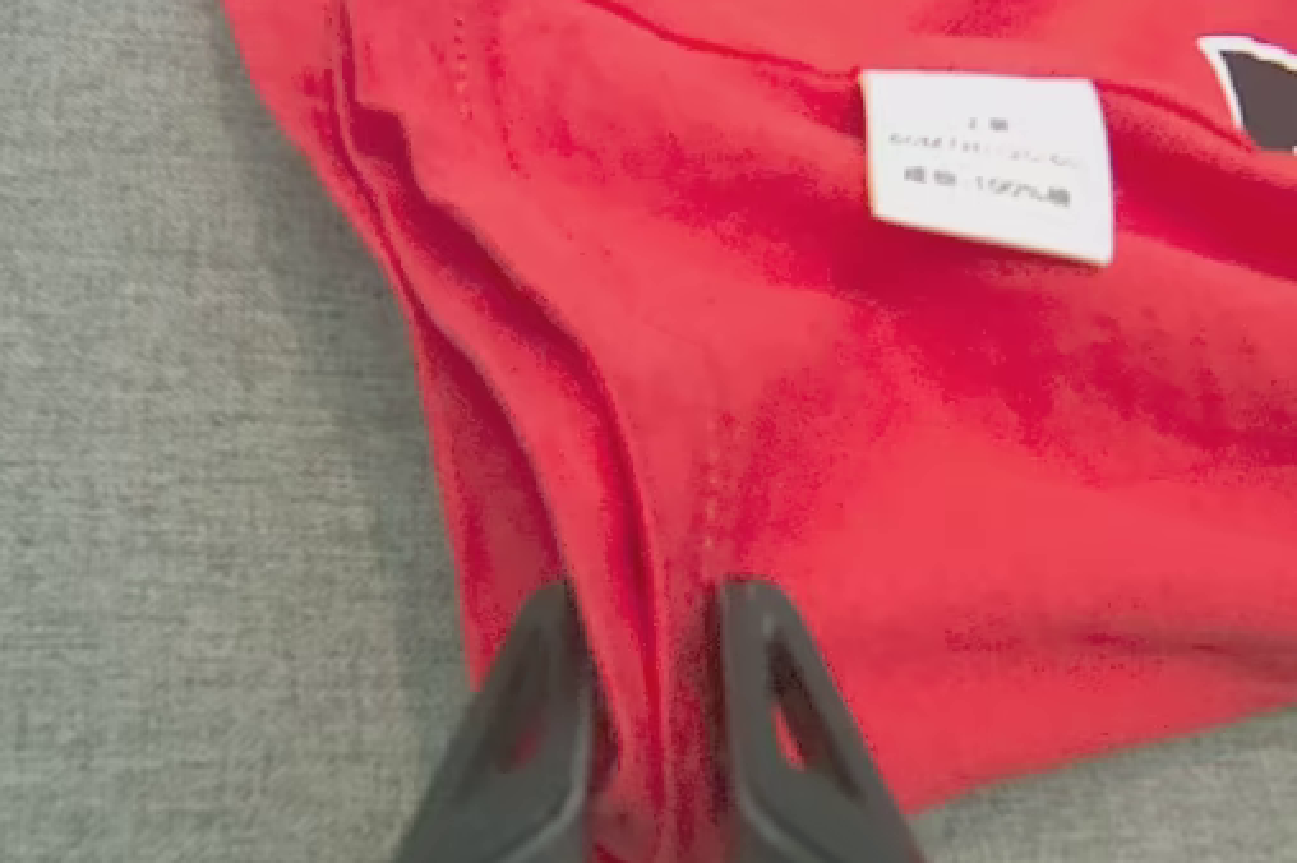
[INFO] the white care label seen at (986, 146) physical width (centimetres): 2.8
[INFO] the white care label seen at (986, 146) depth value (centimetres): 14.4
